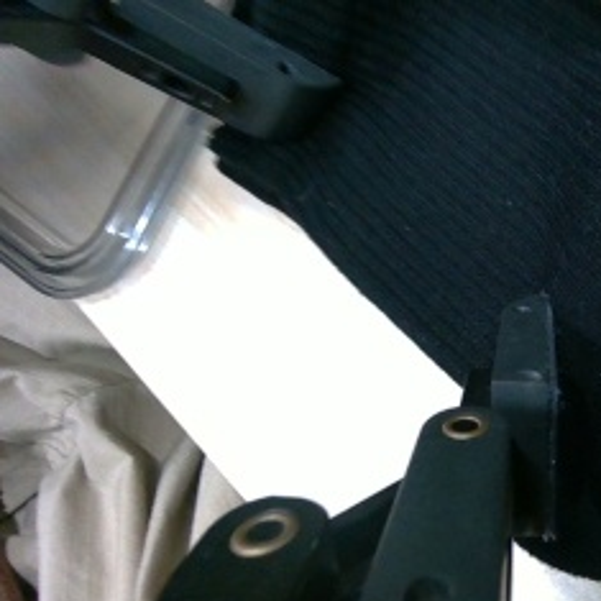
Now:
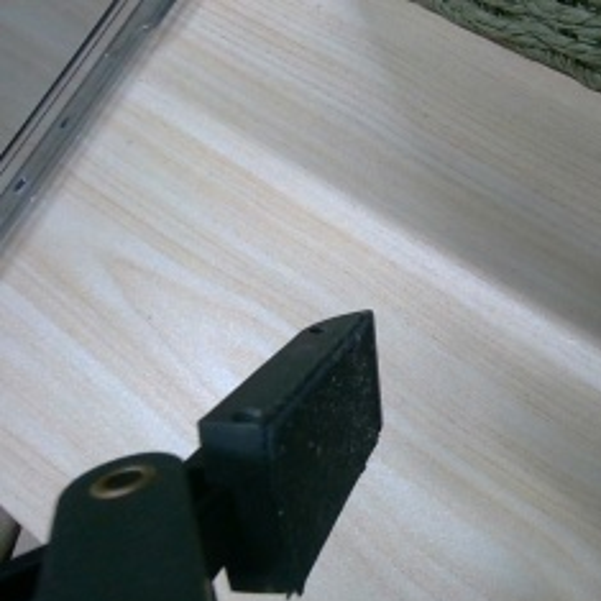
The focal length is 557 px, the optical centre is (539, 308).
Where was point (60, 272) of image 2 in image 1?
[225, 208]
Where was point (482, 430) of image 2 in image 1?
out of view
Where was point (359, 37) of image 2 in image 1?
out of view
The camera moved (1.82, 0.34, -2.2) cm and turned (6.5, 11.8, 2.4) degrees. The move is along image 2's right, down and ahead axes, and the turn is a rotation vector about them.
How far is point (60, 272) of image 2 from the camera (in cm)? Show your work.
In image 1: (225, 208)
Lens distortion: too large to triangulate
Depth by eye ≈ 15.8 cm
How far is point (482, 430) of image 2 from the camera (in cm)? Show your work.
In image 1: out of view, so can't triangulate
Depth by eye ≈ 13.6 cm
